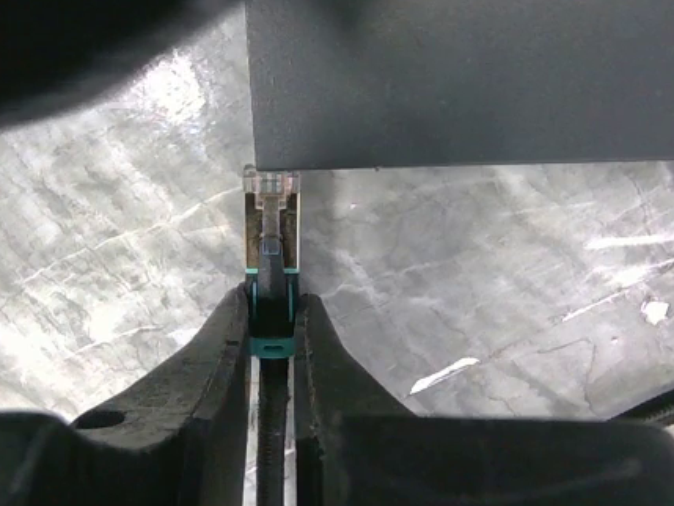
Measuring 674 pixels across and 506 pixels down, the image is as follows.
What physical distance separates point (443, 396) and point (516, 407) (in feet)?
0.059

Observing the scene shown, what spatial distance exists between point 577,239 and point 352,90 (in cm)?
6.7

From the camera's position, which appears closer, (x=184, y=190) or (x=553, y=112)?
(x=553, y=112)

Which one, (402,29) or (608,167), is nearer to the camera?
(402,29)

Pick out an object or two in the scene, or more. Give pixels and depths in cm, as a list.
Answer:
- plug [271,227]: 12.7 cm

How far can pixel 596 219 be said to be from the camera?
0.465ft

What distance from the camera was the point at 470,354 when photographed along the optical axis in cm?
15.4

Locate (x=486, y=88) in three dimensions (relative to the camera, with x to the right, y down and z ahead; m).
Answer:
(0.026, -0.029, 0.108)

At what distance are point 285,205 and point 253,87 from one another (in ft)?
0.085

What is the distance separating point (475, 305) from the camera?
0.490 feet

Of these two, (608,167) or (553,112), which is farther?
(608,167)

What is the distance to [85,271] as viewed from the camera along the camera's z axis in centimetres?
15.1

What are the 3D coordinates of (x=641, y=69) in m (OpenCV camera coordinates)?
(0.052, -0.031, 0.107)

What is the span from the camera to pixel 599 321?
15.0 centimetres

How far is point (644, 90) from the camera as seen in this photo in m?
0.108

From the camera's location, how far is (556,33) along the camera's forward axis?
0.344 feet

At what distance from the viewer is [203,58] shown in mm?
133

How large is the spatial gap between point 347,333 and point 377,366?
1.2 cm
